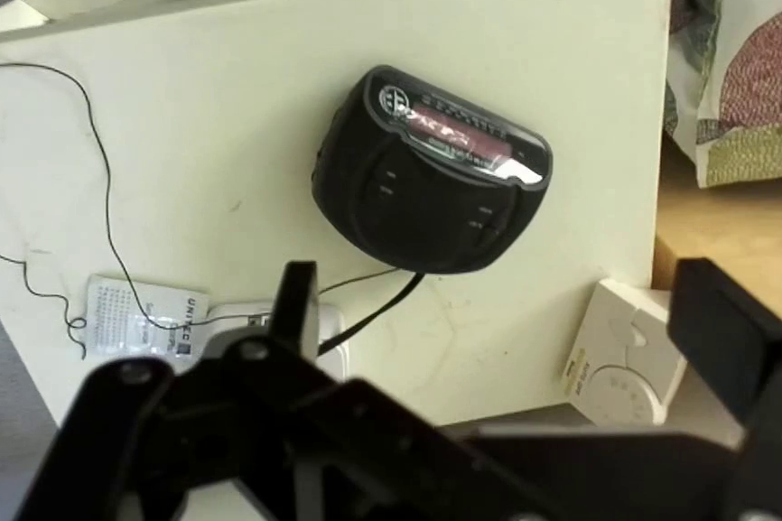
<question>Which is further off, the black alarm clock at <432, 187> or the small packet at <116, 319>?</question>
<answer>The more distant is the small packet.</answer>
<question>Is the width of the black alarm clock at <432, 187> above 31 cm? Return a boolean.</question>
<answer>false</answer>
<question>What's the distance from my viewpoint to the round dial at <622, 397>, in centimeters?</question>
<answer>Depth: 46.9 cm.</answer>
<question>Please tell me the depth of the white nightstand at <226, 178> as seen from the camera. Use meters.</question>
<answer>The camera is 0.418 m from the white nightstand at <226, 178>.</answer>
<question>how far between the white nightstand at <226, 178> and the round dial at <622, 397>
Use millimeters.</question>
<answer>They're about 314 mm apart.</answer>
